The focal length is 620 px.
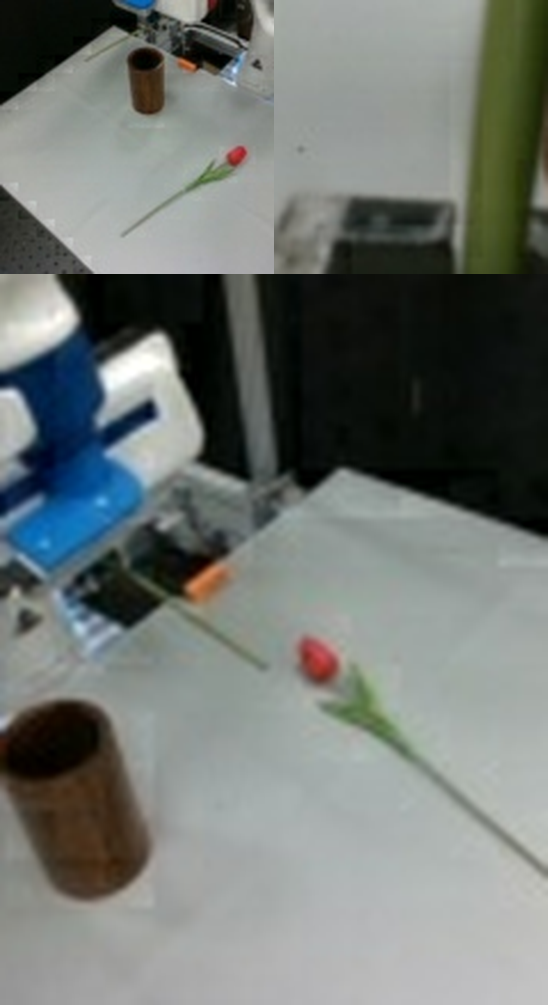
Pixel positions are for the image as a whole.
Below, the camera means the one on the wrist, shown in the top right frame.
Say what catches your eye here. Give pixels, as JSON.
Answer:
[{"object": "thin green flower stem", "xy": [513, 124]}]

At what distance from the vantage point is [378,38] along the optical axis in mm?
337

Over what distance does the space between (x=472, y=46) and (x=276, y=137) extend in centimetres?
12.2

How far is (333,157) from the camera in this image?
14.10 inches

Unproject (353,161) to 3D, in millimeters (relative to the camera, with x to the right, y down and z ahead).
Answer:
(-33, 14, 357)

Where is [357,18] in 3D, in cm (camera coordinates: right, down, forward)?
(-2.8, -6.3, 33.5)

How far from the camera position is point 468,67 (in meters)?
0.34

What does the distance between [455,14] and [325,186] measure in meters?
0.12

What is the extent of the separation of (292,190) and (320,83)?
0.07 m

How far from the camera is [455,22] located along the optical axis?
12.96 inches

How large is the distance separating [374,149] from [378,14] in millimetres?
75

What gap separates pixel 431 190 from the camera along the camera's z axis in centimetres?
35.7

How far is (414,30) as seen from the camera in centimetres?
33.3

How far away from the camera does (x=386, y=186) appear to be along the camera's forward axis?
1.179 ft

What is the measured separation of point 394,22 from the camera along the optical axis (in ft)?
1.09
